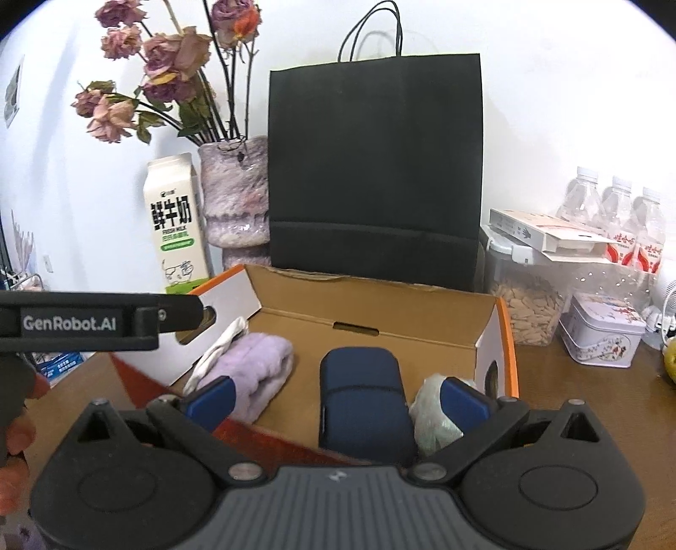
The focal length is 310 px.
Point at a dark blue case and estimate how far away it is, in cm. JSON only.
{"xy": [363, 398], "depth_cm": 23.4}
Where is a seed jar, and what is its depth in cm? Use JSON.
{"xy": [528, 305], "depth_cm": 31.2}
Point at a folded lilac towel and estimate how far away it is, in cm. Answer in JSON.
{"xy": [258, 364], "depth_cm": 25.5}
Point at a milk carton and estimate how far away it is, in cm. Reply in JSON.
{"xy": [175, 224], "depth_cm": 38.1}
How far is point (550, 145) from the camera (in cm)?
31.4
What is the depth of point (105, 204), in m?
0.64
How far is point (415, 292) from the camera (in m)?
0.33
